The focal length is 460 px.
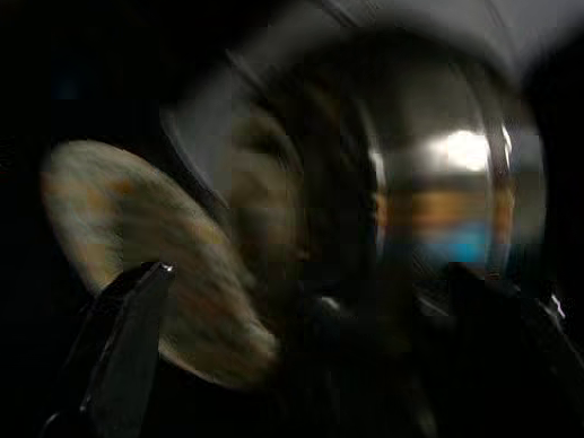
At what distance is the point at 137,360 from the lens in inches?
3.32

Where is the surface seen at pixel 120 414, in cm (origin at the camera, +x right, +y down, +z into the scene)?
(-2.9, 3.3, 7.5)

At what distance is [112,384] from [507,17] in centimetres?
43.4

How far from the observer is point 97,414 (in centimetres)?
6.4

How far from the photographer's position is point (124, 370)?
3.01 inches

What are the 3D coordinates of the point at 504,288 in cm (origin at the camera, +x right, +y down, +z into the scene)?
(4.2, 1.4, 9.1)

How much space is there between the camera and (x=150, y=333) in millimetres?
96

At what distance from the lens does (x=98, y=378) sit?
6.6 cm

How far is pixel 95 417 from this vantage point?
0.063 m

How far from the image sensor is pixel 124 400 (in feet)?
0.251

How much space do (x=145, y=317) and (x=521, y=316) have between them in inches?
2.75

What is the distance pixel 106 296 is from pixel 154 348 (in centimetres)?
2.0

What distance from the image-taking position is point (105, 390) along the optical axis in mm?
68

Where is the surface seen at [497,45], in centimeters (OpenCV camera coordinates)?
(17.7, -14.9, 40.2)

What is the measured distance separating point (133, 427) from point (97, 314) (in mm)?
22

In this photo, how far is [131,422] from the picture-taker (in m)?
0.080
